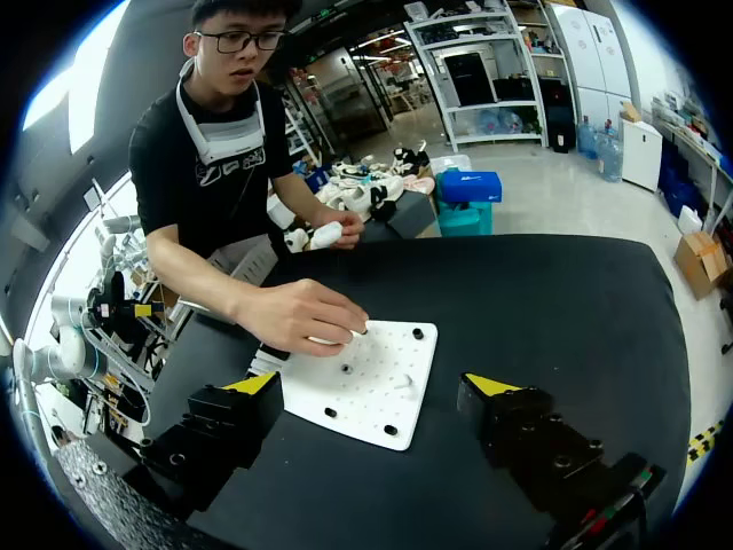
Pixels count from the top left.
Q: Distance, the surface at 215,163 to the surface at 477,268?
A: approx. 51.2 centimeters
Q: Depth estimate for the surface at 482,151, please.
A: approx. 228.1 centimeters
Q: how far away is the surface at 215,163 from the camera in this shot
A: approx. 35.8 centimeters
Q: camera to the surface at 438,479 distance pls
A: approx. 17.8 centimeters
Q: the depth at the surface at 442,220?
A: approx. 119.0 centimeters
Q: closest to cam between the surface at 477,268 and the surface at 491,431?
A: the surface at 491,431
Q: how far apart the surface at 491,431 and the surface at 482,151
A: approx. 302.8 centimeters
